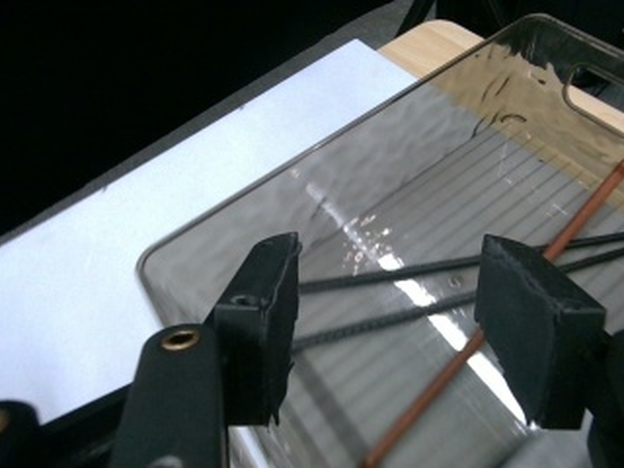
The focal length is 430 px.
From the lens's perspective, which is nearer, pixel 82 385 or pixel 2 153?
pixel 82 385

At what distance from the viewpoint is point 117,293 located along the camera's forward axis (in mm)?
285

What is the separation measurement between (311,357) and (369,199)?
105 mm

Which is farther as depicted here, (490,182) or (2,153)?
(2,153)

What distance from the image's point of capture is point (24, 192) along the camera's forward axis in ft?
3.83

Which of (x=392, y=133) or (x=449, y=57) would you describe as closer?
(x=392, y=133)

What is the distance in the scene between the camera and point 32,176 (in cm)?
114.7

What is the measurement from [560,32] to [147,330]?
300mm

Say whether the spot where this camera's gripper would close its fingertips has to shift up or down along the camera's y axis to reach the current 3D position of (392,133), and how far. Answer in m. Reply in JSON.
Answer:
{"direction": "up", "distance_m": 0.065}

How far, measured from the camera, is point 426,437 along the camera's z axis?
0.20 m

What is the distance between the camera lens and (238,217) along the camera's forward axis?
0.22m

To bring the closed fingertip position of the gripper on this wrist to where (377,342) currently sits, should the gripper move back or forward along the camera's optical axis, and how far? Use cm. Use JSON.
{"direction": "forward", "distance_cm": 11.8}

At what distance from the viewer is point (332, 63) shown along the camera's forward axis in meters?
0.37

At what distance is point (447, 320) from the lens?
226 mm

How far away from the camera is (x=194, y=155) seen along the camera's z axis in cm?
34.1

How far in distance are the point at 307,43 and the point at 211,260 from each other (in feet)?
4.30

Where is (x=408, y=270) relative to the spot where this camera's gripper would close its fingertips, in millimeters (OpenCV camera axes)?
(39, 15, 134)

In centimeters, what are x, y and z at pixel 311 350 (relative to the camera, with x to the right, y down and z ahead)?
(0.0, 6.4, 23.4)

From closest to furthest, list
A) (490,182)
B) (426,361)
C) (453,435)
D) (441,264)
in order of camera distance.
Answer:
(453,435) → (426,361) → (441,264) → (490,182)

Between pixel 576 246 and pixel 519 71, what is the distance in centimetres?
12.1

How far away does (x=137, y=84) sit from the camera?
3.743ft

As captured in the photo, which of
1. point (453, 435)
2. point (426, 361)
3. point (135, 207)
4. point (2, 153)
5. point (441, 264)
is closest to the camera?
point (453, 435)

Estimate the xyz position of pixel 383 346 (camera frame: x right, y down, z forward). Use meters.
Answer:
(0.039, 0.061, 0.227)

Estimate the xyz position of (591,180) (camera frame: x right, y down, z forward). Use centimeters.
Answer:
(17.6, -3.4, 25.2)

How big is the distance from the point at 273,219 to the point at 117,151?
114.9cm

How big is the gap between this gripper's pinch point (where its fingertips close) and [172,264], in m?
0.13

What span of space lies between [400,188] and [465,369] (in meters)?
0.12
